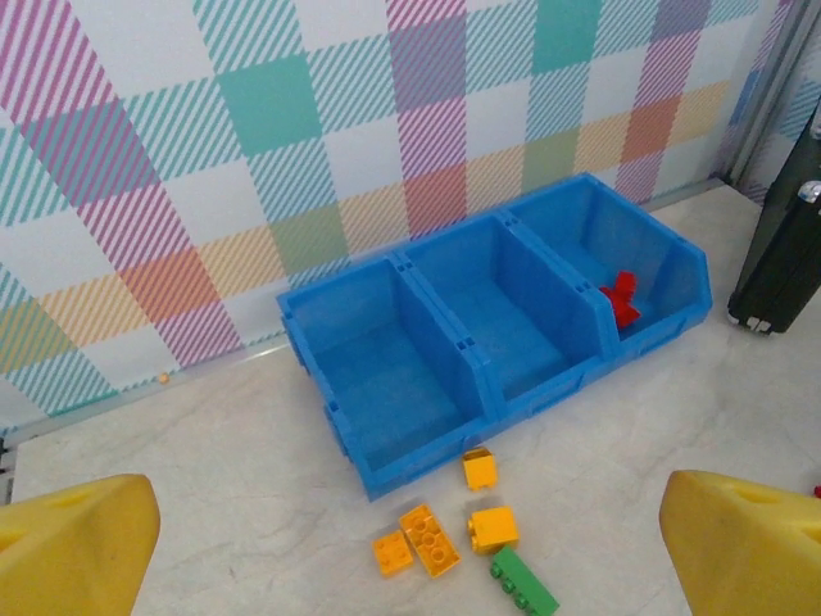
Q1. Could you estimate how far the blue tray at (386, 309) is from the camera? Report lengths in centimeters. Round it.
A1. ~66 cm

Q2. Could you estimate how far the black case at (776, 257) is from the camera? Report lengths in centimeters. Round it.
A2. ~55 cm

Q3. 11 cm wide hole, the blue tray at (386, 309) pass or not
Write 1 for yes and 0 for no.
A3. 0

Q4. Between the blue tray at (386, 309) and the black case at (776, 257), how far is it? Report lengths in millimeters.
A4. ~451 mm

